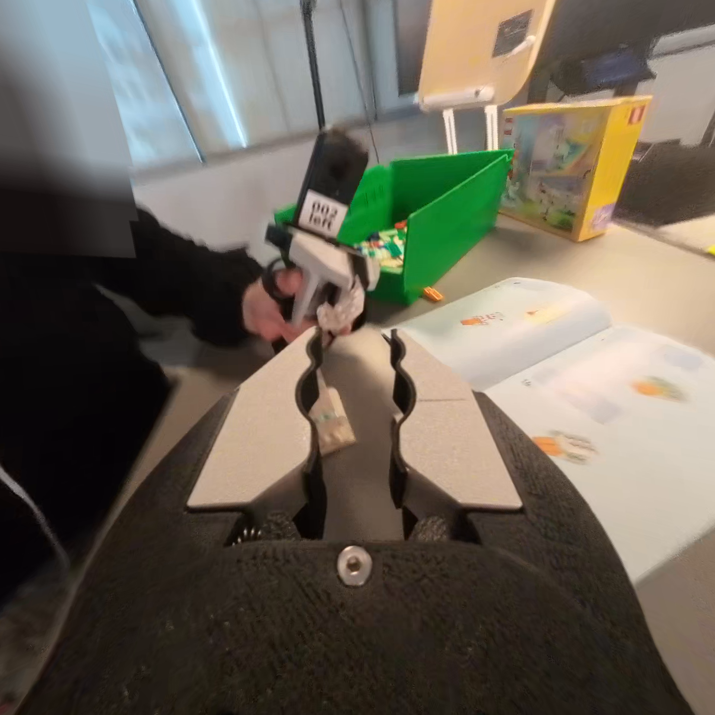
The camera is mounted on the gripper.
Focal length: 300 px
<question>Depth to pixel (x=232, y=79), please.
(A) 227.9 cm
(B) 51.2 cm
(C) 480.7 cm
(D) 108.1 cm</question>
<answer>(A) 227.9 cm</answer>
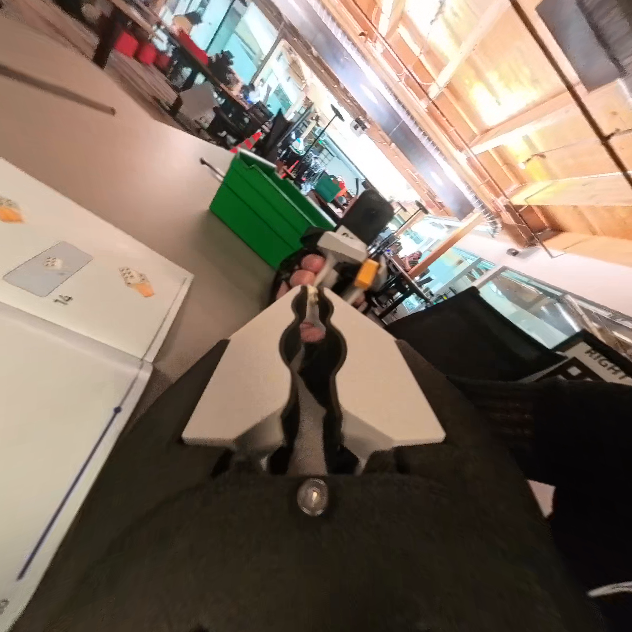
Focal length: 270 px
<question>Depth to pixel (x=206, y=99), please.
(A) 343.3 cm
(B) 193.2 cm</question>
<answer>(A) 343.3 cm</answer>
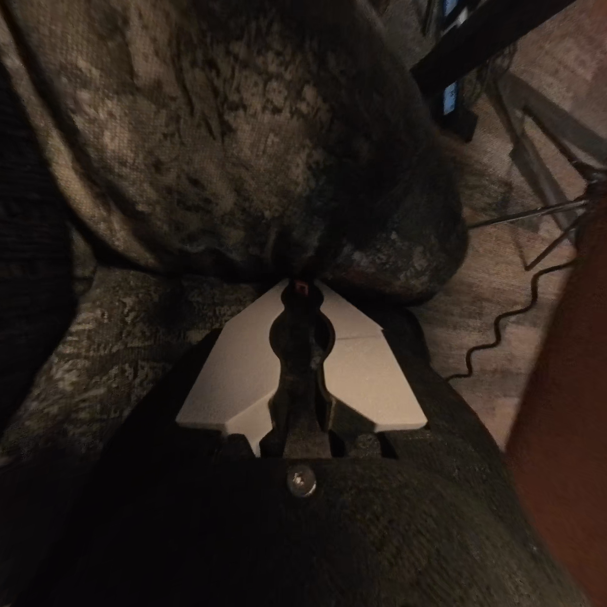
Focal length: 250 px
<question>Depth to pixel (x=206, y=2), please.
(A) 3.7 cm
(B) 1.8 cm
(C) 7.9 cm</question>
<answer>(C) 7.9 cm</answer>
